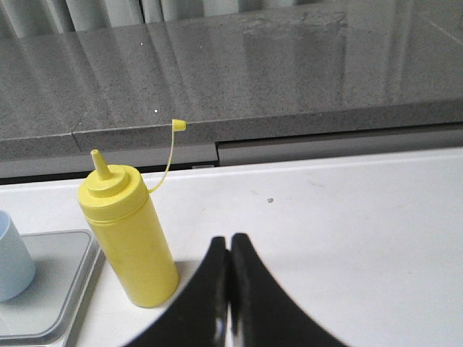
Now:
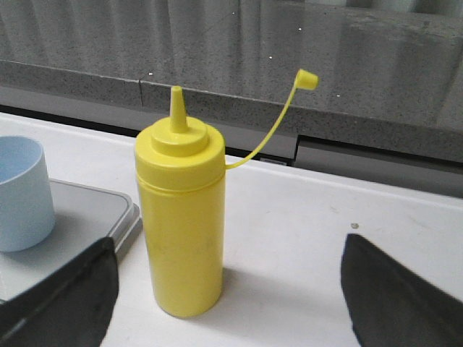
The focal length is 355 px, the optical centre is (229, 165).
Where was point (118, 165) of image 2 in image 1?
[74, 207]
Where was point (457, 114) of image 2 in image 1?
[324, 96]
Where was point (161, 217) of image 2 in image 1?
[111, 239]
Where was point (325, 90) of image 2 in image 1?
[225, 102]
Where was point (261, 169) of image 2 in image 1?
[193, 176]
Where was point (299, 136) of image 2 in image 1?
[216, 142]
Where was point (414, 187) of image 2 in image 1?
[312, 157]
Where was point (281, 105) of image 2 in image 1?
[192, 123]
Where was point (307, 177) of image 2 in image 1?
[230, 173]
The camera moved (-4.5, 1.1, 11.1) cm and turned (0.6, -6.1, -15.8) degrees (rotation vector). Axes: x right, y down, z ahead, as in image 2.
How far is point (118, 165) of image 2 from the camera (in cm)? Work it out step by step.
In image 1: (74, 207)
Lens distortion: small
Without the rotation = (74, 207) rotated by (-0.6, 6.1, 15.8) degrees = (111, 172)
Disparity in x = 111 - 118 = -7 px, too small to triangulate
Depth ≈ 49.2 cm
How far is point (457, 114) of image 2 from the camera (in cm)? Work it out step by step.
In image 1: (324, 96)
Lens distortion: small
Without the rotation = (324, 96) rotated by (-0.6, 6.1, 15.8) degrees = (381, 132)
Disparity in x = 381 - 457 = -76 px
Pixels from centre = 381 - 229 = 152 px
Depth = (focal length * move right - pixels from centre * move ahead) / disparity = (355 * (-4.5) - 152 * 11.1) / (-76) = (-1597.5 - 1687.2) / (-76) = -3284.7 / (-76) = 43.2 cm
